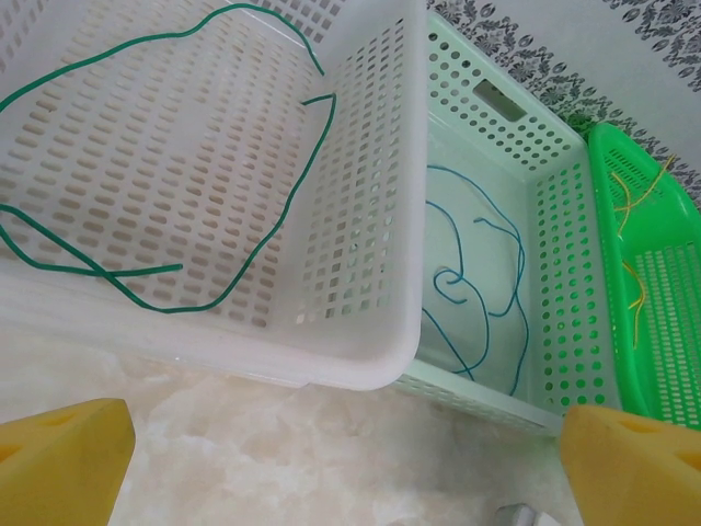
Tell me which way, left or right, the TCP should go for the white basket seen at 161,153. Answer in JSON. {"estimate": "left"}
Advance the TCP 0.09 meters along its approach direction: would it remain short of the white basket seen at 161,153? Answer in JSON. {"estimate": true}
